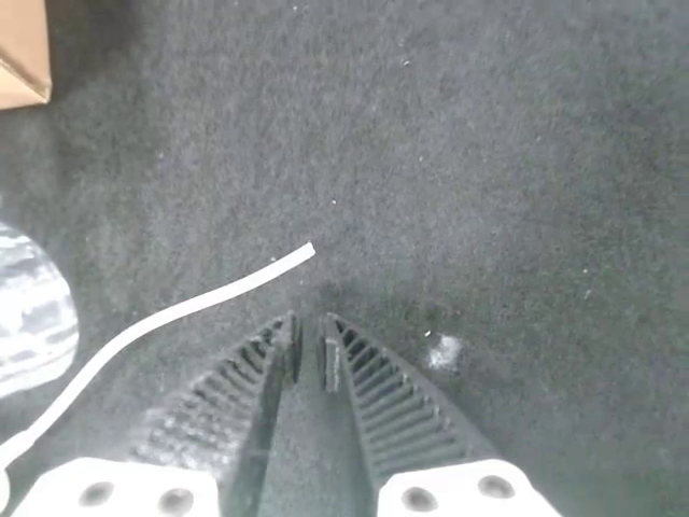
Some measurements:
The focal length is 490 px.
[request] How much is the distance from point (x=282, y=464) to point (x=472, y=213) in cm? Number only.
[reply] 9.1
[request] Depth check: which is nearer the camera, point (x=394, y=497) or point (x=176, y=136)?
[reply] point (x=394, y=497)
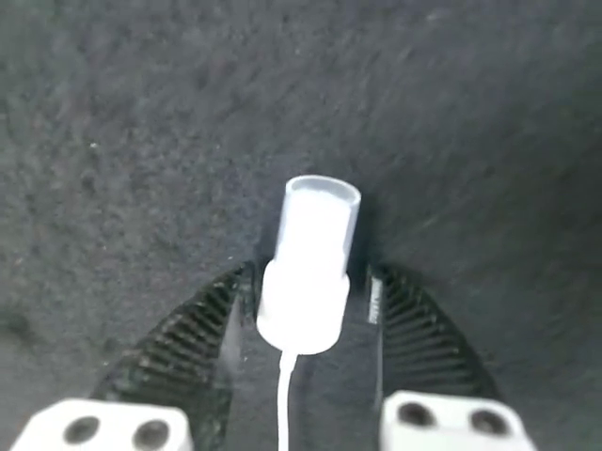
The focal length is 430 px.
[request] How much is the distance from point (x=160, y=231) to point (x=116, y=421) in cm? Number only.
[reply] 5.7
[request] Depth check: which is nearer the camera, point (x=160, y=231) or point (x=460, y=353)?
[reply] point (x=460, y=353)
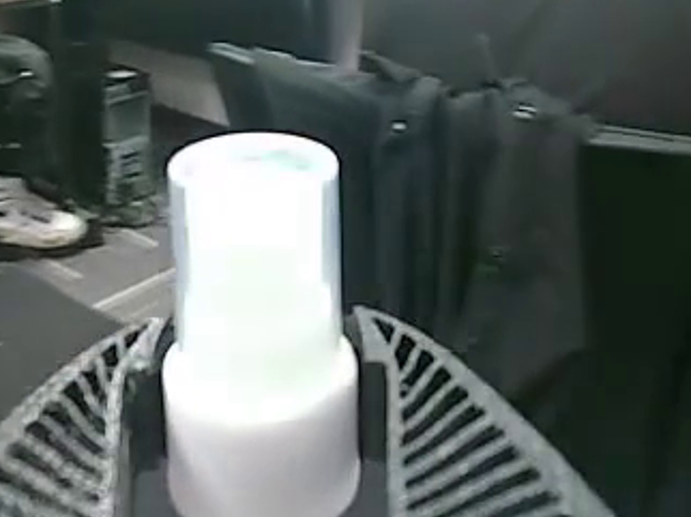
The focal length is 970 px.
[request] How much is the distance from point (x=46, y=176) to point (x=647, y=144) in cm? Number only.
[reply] 173.9
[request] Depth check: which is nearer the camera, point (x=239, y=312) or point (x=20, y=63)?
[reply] point (x=239, y=312)
